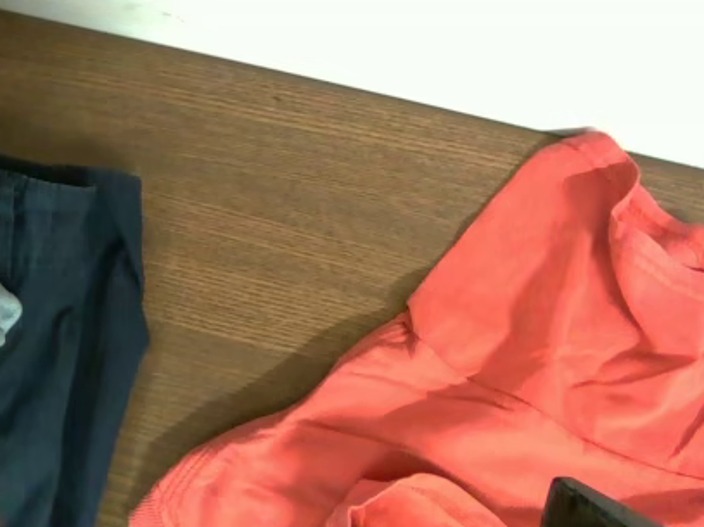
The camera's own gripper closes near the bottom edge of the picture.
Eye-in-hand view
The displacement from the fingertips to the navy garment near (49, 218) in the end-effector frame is 0.097 m left, 0.003 m up and 0.163 m forward.
